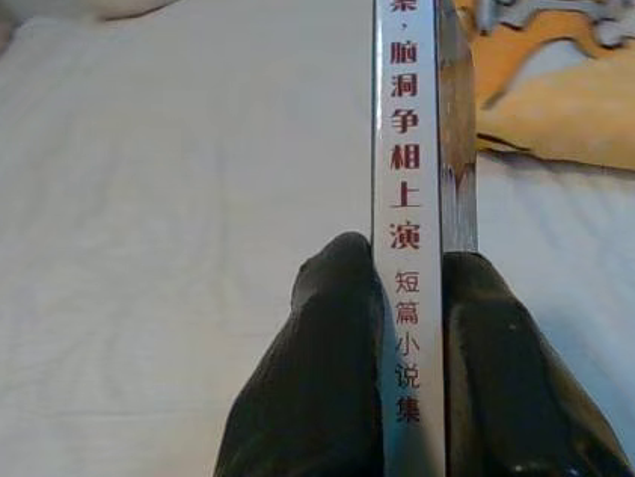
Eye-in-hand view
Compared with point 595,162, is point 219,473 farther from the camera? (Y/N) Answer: N.
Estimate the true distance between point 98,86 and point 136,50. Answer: Approximately 9.0 centimetres.
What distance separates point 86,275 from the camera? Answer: Approximately 51.2 centimetres.
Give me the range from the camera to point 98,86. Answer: Approximately 85.0 centimetres.
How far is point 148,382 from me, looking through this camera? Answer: Approximately 40.0 centimetres.
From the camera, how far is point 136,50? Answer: Approximately 90.0 centimetres.
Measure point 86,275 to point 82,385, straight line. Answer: Approximately 12.1 centimetres.
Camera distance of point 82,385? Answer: Approximately 41.7 centimetres.
